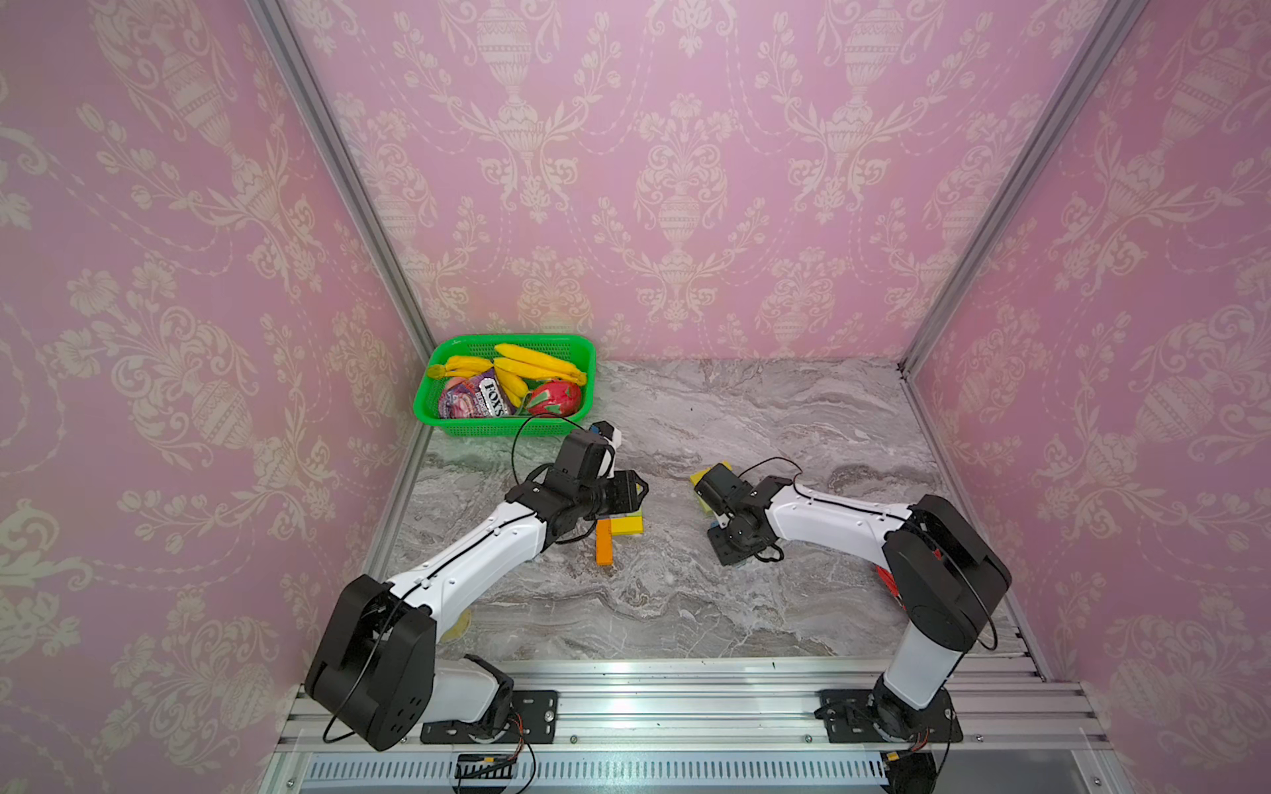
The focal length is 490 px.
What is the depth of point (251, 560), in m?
0.691
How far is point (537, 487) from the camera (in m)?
0.638
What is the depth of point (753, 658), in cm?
81.2
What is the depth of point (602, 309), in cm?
113.1
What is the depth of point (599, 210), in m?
0.947
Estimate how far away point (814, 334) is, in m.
1.186
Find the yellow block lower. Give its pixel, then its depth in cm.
(624, 525), 94.5 cm
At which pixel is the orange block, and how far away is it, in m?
(605, 549), 0.923 m
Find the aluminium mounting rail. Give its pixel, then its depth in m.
(756, 729), 0.747 m
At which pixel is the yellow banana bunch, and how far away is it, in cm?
(512, 365), 110.4 cm
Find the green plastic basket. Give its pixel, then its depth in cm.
(579, 351), 114.7 cm
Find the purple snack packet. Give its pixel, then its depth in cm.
(481, 395), 107.1 cm
